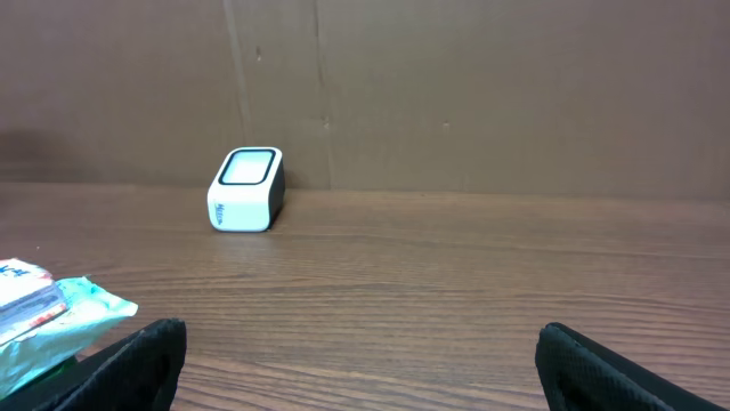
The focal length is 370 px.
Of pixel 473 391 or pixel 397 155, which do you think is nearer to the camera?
pixel 473 391

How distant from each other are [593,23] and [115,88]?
0.767 metres

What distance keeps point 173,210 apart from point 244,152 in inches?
6.24

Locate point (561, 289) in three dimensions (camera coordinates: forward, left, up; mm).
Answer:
(391, -212, -91)

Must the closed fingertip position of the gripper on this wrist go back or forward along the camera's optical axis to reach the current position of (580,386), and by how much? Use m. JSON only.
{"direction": "back", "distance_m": 0.018}

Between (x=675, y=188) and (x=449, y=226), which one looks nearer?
(x=449, y=226)

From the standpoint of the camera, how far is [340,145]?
0.625 m

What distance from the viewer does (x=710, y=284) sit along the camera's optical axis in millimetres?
388

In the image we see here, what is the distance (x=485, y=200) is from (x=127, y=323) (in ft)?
1.653

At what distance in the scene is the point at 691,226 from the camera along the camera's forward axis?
49.5cm

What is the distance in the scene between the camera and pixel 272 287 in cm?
41.3

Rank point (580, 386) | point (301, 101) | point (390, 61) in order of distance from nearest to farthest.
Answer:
point (580, 386)
point (390, 61)
point (301, 101)

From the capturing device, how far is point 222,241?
50.8cm

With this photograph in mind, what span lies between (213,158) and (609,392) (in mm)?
697

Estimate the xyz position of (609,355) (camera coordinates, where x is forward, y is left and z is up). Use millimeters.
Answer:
(72, -49, -30)

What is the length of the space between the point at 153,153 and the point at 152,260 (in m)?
0.310

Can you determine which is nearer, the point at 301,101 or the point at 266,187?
the point at 266,187

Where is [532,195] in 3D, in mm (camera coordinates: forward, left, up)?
(602, -278, 13)

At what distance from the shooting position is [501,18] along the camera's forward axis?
505mm

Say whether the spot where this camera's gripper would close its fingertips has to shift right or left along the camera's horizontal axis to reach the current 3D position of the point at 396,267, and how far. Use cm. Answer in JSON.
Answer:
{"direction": "right", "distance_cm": 4.1}

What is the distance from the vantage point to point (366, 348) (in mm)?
327

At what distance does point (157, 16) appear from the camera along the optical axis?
587 mm

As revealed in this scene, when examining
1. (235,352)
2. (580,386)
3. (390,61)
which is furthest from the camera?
(390,61)

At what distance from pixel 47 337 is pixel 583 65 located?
634 millimetres

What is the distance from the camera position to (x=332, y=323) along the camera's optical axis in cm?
35.7

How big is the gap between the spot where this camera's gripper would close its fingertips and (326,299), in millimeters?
304

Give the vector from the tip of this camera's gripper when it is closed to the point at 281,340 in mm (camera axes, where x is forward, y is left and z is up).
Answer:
(244, 74, -91)
